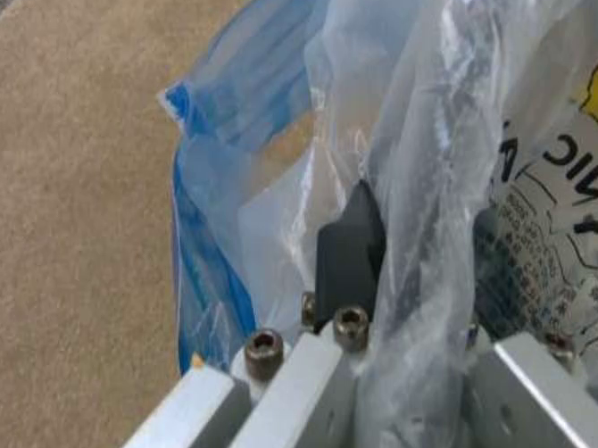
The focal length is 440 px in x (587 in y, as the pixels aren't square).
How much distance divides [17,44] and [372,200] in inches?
21.04

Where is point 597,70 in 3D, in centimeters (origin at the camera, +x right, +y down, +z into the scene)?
(11.3, -4.3, 15.4)

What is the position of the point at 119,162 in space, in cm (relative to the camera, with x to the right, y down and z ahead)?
(-19.2, -4.9, 48.7)

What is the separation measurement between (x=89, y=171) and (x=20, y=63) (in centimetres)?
13.1

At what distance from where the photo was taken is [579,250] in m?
0.22

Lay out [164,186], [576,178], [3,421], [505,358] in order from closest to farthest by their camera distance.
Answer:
[505,358] → [576,178] → [3,421] → [164,186]

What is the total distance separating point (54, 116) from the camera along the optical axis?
1.626 ft

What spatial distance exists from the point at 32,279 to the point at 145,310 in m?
0.11

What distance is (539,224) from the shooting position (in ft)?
0.73

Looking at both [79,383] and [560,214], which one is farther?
[79,383]

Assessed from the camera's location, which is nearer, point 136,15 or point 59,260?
point 59,260

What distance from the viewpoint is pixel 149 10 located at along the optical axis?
1.791ft

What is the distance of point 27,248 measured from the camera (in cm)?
45.3

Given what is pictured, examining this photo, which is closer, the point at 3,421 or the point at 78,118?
the point at 3,421

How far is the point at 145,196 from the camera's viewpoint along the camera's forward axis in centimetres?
47.9

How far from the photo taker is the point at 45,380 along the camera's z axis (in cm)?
42.2

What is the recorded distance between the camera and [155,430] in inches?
3.08

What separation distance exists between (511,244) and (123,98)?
435 millimetres

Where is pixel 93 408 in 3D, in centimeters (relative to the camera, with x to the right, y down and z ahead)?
(-18.8, 12.7, 41.8)

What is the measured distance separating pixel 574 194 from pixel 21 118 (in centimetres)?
52.5

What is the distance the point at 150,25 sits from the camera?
0.54 metres

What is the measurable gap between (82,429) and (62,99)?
0.27 meters

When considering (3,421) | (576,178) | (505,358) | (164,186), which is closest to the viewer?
(505,358)
